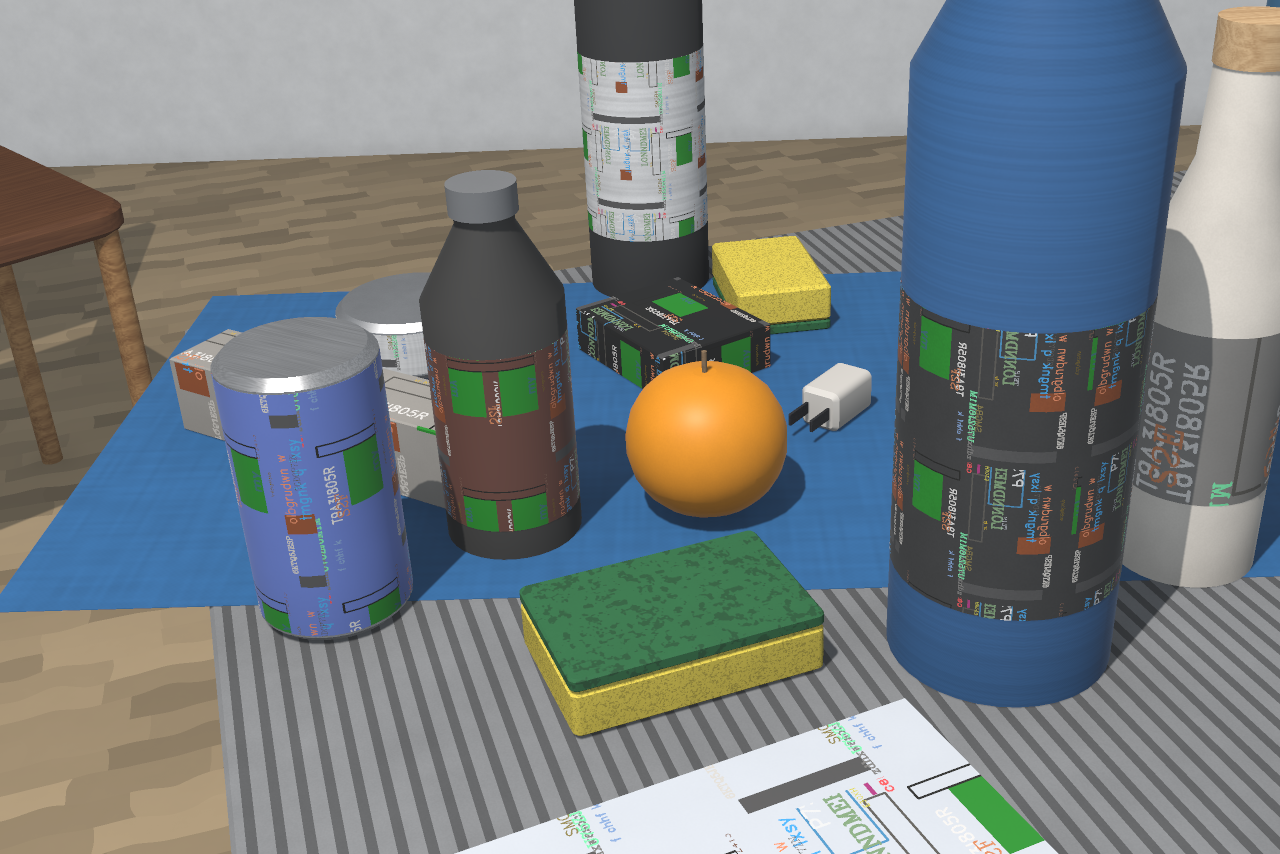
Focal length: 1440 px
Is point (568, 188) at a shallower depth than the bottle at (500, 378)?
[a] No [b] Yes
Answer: a
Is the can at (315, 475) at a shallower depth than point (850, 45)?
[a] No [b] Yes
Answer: b
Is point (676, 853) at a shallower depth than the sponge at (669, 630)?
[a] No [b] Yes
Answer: b
